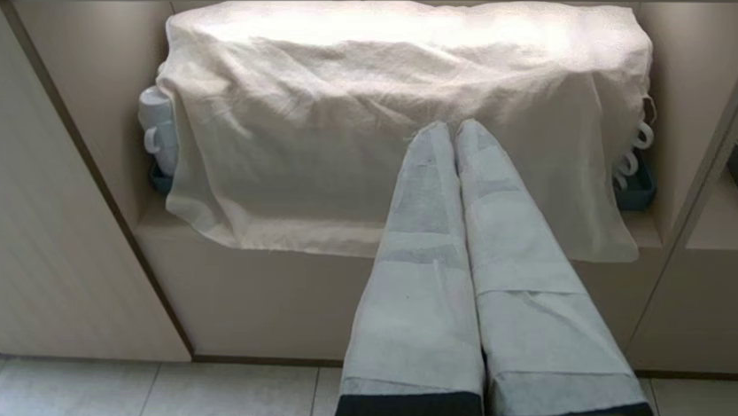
Check the photo: how much farther is the surface at (x=156, y=217) than the surface at (x=40, y=0)?
1) 31.6 cm
2) 19.2 cm
3) 7.1 cm
4) 11.7 cm
1) 31.6 cm
Check the photo: how much farther is the surface at (x=337, y=140) than the surface at (x=18, y=109)?
1) 13.5 cm
2) 28.1 cm
3) 19.5 cm
4) 40.7 cm
1) 13.5 cm
What's the distance from my viewpoint to the surface at (x=167, y=239)?
1) 147.7 cm
2) 93.3 cm
2) 93.3 cm
